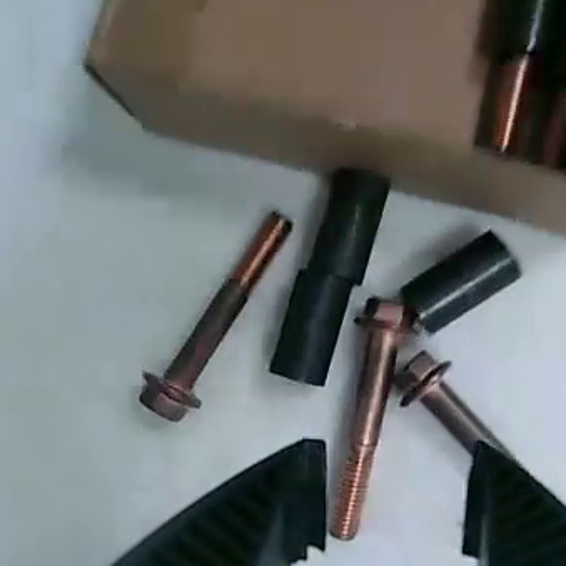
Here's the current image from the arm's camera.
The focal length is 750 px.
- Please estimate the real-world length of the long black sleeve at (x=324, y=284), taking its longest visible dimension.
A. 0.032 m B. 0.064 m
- B
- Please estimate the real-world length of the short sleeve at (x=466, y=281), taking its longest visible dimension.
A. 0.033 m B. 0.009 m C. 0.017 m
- A
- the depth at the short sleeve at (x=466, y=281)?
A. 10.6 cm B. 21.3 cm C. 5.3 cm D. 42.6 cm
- B
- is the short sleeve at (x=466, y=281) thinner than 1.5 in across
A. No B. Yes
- B
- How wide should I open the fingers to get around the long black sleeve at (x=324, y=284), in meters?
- 0.016 m
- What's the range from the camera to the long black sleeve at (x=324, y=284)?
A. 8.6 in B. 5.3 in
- A
